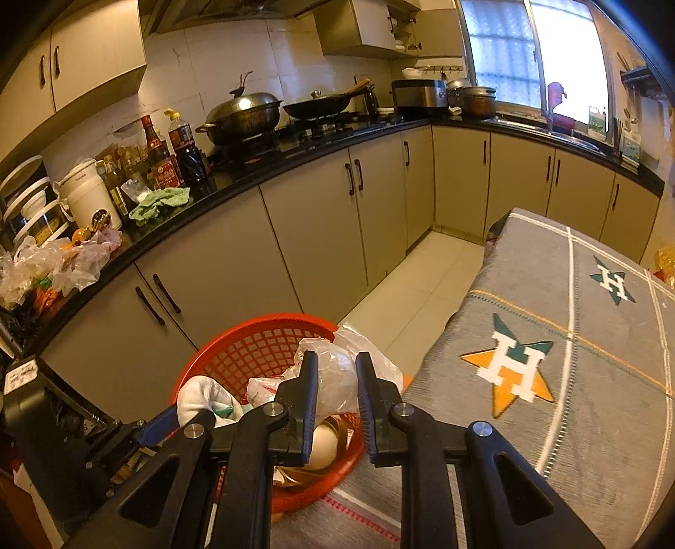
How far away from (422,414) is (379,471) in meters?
0.12

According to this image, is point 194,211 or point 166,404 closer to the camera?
point 194,211

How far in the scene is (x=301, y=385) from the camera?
0.09 metres

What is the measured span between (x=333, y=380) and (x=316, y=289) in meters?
0.90

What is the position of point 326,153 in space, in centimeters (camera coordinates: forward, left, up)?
(78.0, 2.1, 46.4)

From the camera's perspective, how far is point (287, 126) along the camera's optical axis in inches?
44.39

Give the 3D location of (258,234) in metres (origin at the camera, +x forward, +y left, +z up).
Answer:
(0.720, 0.216, 0.167)

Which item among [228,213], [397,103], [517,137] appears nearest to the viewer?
[228,213]

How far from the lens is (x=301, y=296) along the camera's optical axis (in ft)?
3.14

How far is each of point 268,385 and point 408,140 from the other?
1.31m

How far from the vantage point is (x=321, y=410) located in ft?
0.38

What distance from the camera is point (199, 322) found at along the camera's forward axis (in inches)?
26.41

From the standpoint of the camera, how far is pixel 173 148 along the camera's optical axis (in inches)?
24.12

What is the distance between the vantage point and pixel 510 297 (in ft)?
0.80

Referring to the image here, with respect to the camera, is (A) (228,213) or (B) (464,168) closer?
(A) (228,213)

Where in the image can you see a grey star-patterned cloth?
(569, 338)

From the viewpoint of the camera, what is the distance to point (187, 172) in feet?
2.17

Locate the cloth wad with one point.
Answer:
[203, 392]

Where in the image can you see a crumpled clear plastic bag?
(338, 376)

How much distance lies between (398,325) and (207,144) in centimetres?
117.9
